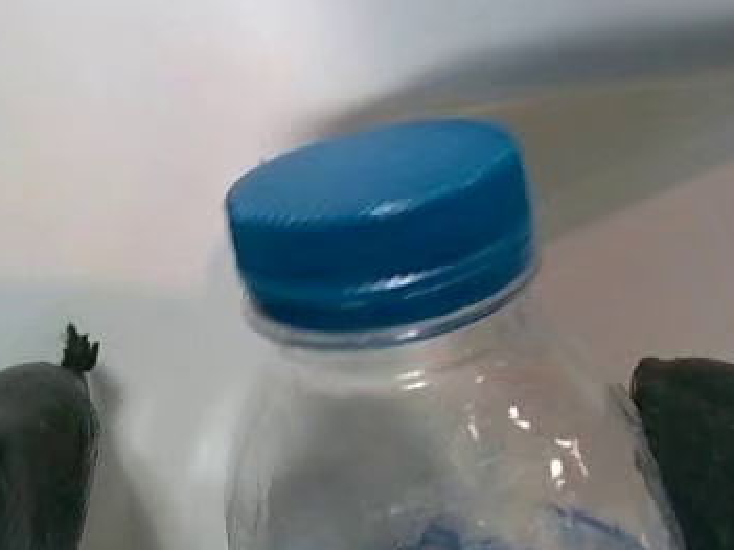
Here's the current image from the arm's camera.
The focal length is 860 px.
the blue cap at (385,224) physical width (m): 0.029
the blue cap at (385,224) depth (m): 0.070
